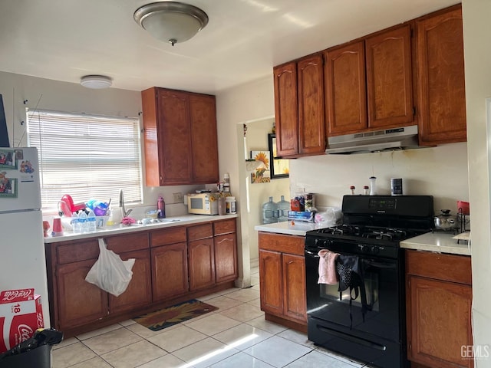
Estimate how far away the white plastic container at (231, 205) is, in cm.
434.8
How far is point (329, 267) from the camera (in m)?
2.607
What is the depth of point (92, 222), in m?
3.453
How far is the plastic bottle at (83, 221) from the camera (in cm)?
338.5
